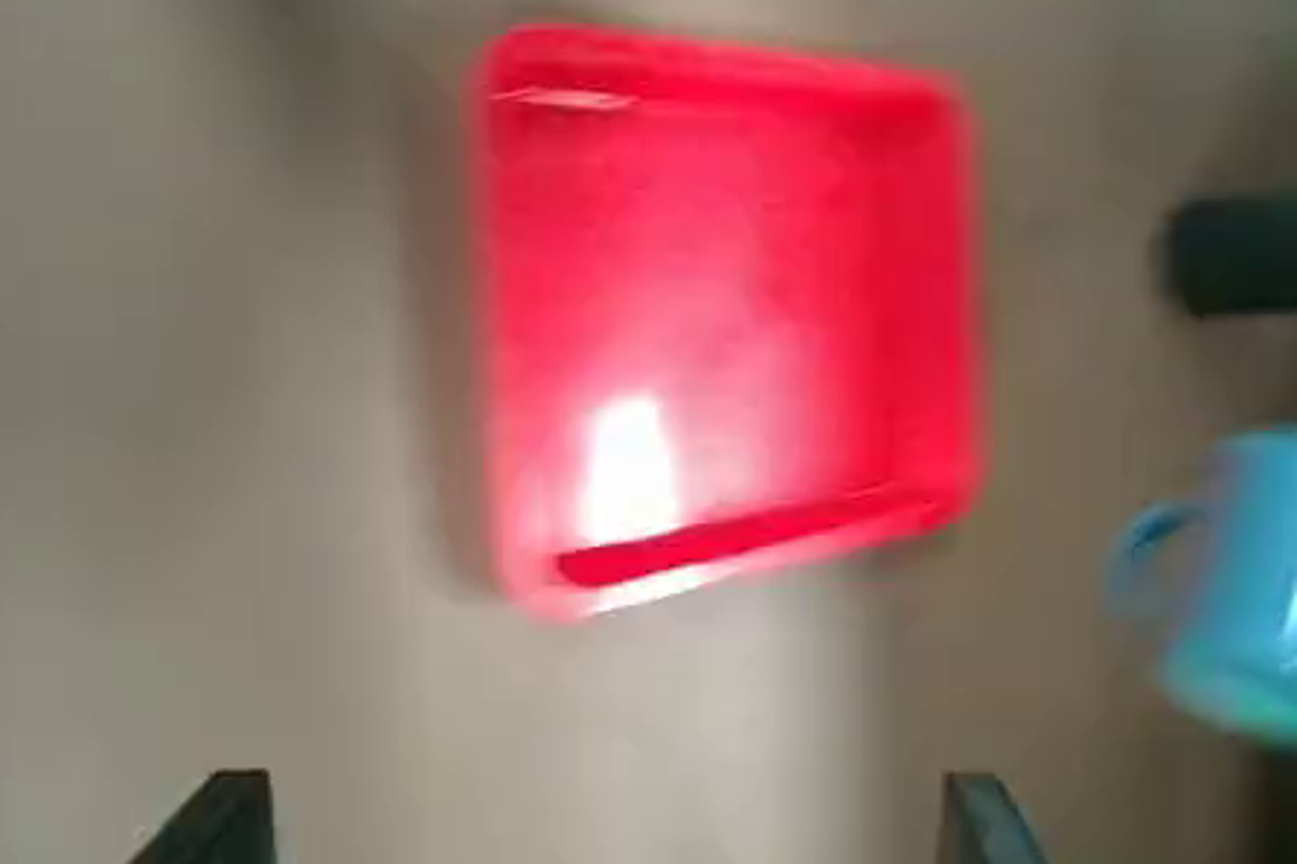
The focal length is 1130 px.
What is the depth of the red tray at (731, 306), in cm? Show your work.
True size: about 26.3 cm
Edge pixels: (720, 45), (736, 571)
Size in the image = sqrt((736 - 720)^2 + (571 - 45)^2) = 526 px
Distance = focal length * true size / size in the image = 1130 * 26.3 / 526 = 56.5 cm
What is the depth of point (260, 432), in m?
0.452
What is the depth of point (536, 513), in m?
0.541
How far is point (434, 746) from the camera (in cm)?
50.8
